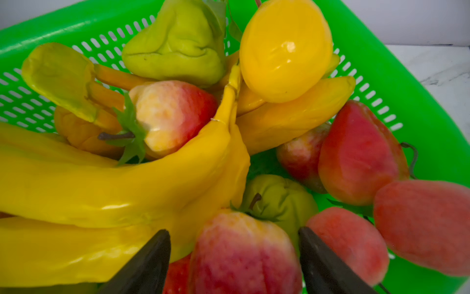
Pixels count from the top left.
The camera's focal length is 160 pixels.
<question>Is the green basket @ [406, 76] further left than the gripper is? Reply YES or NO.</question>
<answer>NO</answer>
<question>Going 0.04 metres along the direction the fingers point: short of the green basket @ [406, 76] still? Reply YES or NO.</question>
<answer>YES</answer>
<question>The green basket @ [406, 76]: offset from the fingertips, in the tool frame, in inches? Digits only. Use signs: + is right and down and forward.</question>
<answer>[4.9, -2.9, 2.4]</answer>
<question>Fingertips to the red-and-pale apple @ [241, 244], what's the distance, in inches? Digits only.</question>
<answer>0.8</answer>
